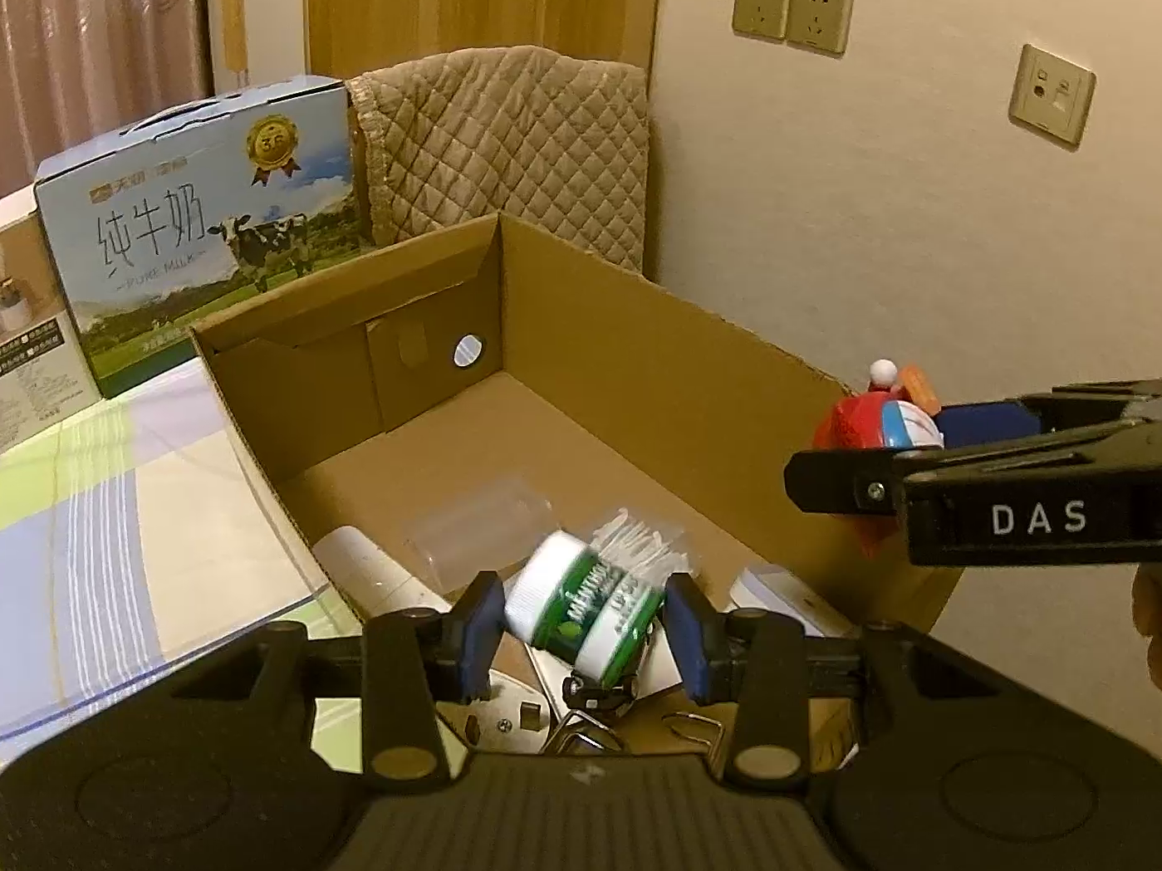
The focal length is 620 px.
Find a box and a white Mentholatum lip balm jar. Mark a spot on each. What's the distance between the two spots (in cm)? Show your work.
Box: pixel (193, 210), depth: about 38.6 cm
White Mentholatum lip balm jar: pixel (576, 607), depth: about 13.4 cm
Difference in the image plane: about 36.8 cm
Depth difference = 38.6 - 13.4 = 25.2 cm
Total distance = sqrt(difference in the image plane^2 + depth difference^2) = sqrt(36.8^2 + 25.2^2) = 44.6 cm
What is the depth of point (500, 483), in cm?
33.5
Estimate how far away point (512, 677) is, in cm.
25.9
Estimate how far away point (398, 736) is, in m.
0.065
